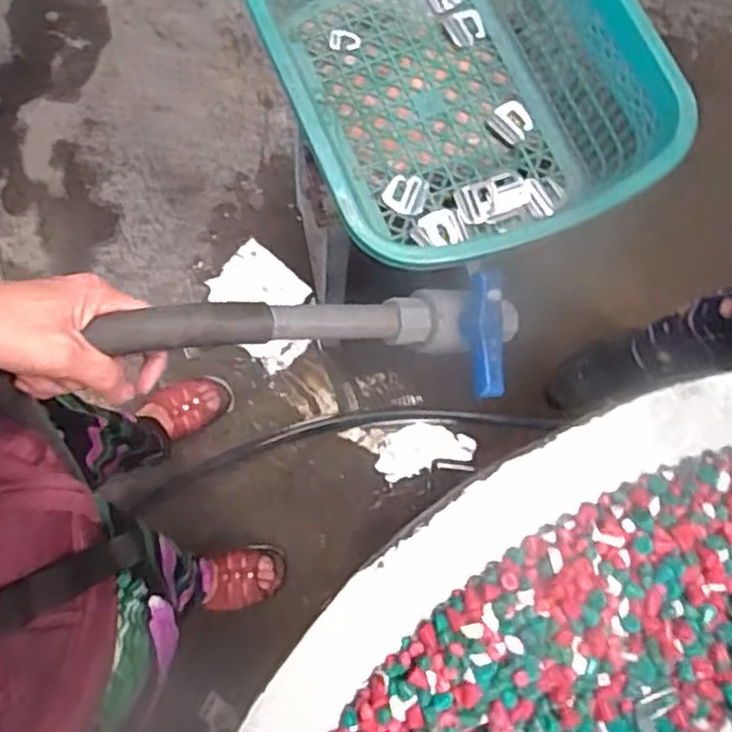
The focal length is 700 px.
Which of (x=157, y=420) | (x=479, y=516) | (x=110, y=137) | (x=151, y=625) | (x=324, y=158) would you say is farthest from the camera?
(x=110, y=137)

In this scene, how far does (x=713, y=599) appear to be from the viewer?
56.8cm

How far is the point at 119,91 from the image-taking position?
147.6cm

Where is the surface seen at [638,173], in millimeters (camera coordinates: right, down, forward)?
(246, -176, 638)

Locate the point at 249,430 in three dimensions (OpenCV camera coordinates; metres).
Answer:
(-0.226, 0.121, 1.344)

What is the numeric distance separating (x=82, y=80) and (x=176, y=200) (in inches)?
13.85

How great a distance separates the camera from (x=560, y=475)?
47.4cm

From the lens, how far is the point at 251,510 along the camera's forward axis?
4.474 ft

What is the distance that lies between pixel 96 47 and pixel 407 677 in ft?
4.771

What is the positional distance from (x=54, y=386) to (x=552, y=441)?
315 millimetres

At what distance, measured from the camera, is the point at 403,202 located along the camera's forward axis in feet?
2.590

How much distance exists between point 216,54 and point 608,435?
1.344 metres

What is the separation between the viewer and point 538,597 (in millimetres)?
558

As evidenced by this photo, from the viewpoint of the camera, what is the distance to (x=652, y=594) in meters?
0.559

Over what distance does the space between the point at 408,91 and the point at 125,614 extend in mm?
636

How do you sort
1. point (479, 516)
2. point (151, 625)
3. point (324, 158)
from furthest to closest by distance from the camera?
point (324, 158) > point (151, 625) > point (479, 516)

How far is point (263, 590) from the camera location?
128.0 cm

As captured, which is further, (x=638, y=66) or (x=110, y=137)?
(x=110, y=137)

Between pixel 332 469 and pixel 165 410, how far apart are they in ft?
1.099

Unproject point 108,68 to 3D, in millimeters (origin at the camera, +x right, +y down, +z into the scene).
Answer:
(-567, -654, 1477)

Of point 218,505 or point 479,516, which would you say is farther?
point 218,505

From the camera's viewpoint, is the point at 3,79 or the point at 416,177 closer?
the point at 416,177

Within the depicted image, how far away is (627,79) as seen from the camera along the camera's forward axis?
0.710 metres
